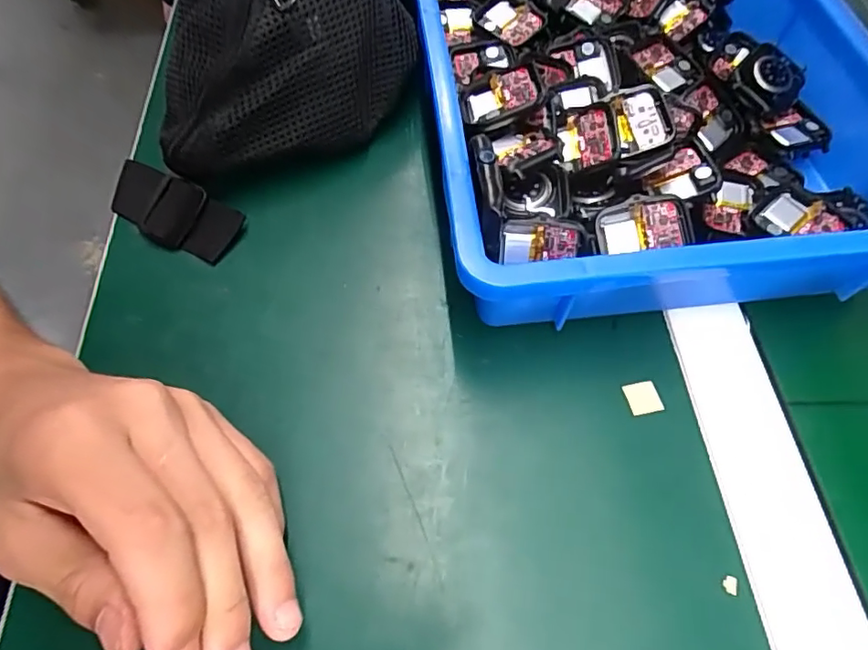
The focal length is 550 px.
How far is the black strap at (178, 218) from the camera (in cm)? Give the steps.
Opposite edges: (115, 188), (238, 238)
Actual span ≈ 7.5 cm
Span in pixels = √((238 - 115)² + (238 - 188)²) = 133 px
Depth = focal length · actual span / span in pixels = 550 · 7.5 / 133 = 31.0 cm
